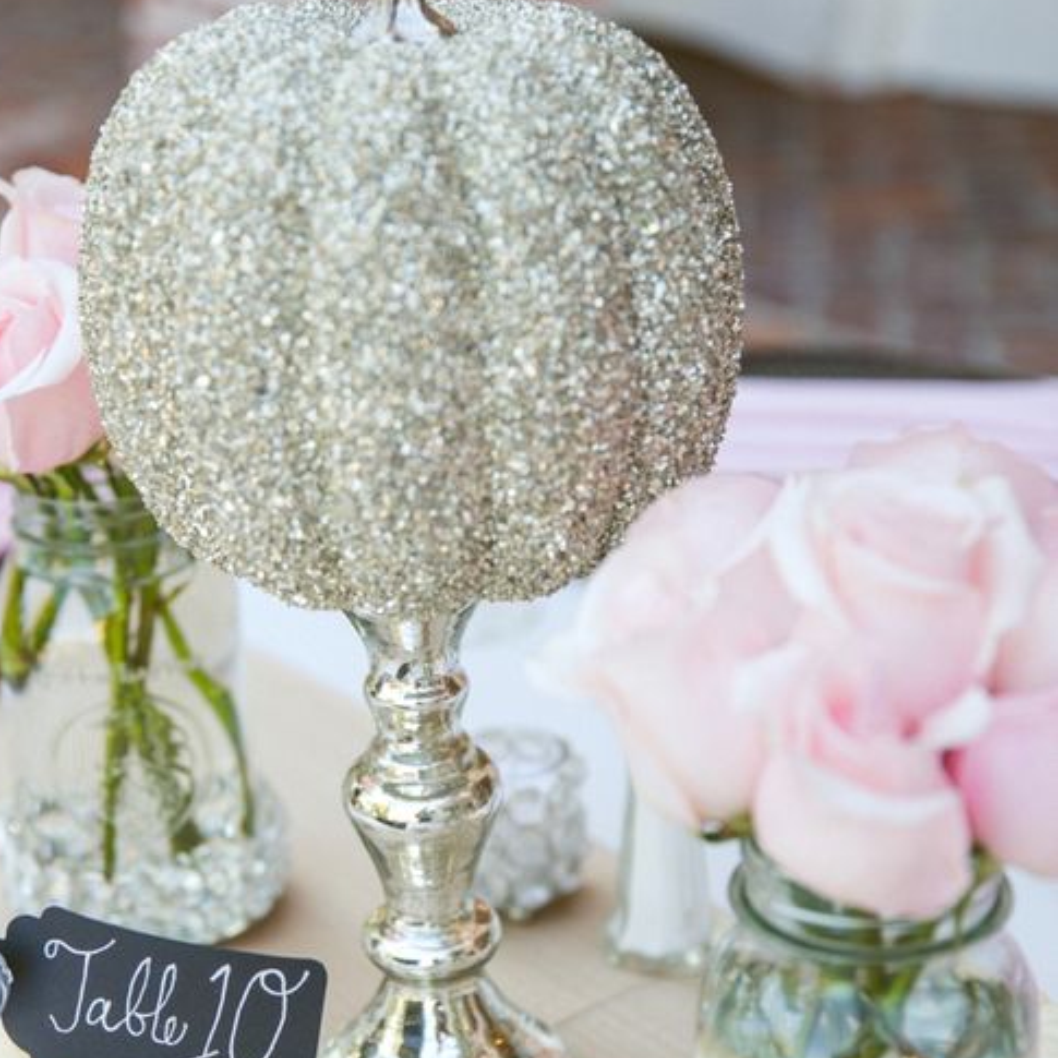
How far is the surface at (860, 520) away from the gold glitter pumpkin seen at (409, 284)?
(1) 22.9 cm
(2) 15.8 cm
(3) 33.0 cm
(4) 47.7 cm
Answer: 2
The mercury glass candlestick stand or the gold glitter pumpkin seen at (409, 284): which one is farther away from the camera?
(1) the mercury glass candlestick stand
(2) the gold glitter pumpkin
Answer: 1
What's the distance from my viewpoint to the surface at (1037, 624)?
(1) 17.7 cm
(2) 93.1 cm
(3) 53.5 cm
(4) 30.8 cm
Answer: 2
60 cm — is the glass mason jar seen at (127, 725) closer than that to the camera?
(1) Yes
(2) No
Answer: 2
Which is more close to camera, the surface at (581, 943) or the surface at (524, 526)?
(1) the surface at (524, 526)
(2) the surface at (581, 943)
Answer: 1
Next, the distance between the glass mason jar seen at (127, 725) and the mercury glass candlestick stand seen at (435, 936).
(1) 16.4 cm
(2) 30.3 cm
(3) 8.9 cm
Answer: 1
what depth is the surface at (860, 520) at
(1) 174.8 cm
(2) 49.1 cm
(3) 26.0 cm
(4) 92.6 cm
Answer: 4
